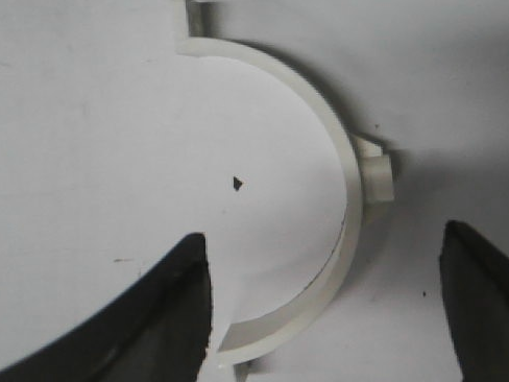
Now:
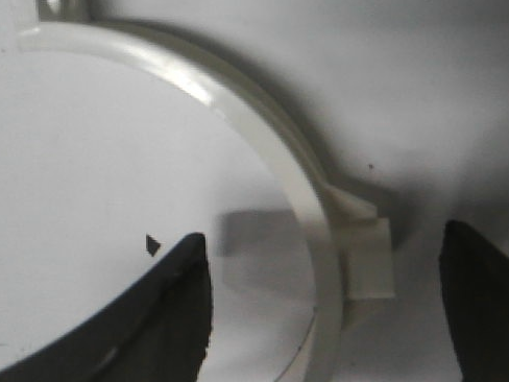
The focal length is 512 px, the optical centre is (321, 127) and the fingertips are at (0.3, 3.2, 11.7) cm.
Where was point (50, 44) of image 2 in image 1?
[195, 49]
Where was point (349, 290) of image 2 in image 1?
[366, 197]
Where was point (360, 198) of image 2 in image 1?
[371, 143]
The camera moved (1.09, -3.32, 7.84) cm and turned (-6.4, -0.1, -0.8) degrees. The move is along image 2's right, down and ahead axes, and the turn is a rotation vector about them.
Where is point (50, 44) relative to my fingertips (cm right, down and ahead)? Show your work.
Match in image 1: (195, 49)
Lens distortion: small
Corrected for the turn = (195, 49) rotated by (6.4, 0.1, 0.8) degrees = (194, -13)
Parallax in x = 194 - 50 = 144 px
Pixels from centre = 194 - 321 = -127 px
Depth = (focal length * move right - pixels from centre * move ahead) / parallax = (512 * 1.09 - (-127) * 7.84) / 144 = (558.08 - (-995.68)) / 144 = 1553.76 / 144 = 10.8 cm
Right of the camera = (x - centre x) * depth / focal length = (50 - 321) * 10.8 / 512 = -5.7 cm
Down from the camera = (y - centre y) * depth / focal length = (44 - 127) * 10.8 / 512 = -1.8 cm
Offset = (right, down, depth) - fingertips = (-5.7, -1.8, 10.8) - (0.3, 3.2, 11.7) = (-6.0, -5.0, -0.9) cm
Between the fingers? no
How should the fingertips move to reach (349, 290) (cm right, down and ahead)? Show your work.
Match in image 1: (366, 197)
Lens distortion: small
Corrected for the turn = (366, 197) rotated by (6.4, 0.1, 0.8) degrees = (366, 140)
Parallax in y = 140 - 290 = -150 px
Pixels from centre = 140 - 127 = 13 px
Depth = (focal length * move down - pixels from centre * move ahead) / parallax = (512 * (-3.32) - 13 * 7.84) / (-150) = (-1699.84 - 101.92) / (-150) = -1801.76 / (-150) = 12.0 cm
Right of the camera = (x - centre x) * depth / focal length = (349 - 321) * 12.0 / 512 = 0.7 cm
Down from the camera = (y - centre y) * depth / focal length = (290 - 127) * 12.0 / 512 = 3.8 cm
Offset = (right, down, depth) - fingertips = (0.7, 3.8, 12.0) - (0.3, 3.2, 11.7) = (0.4, 0.6, 0.3) cm
Between the fingers? yes
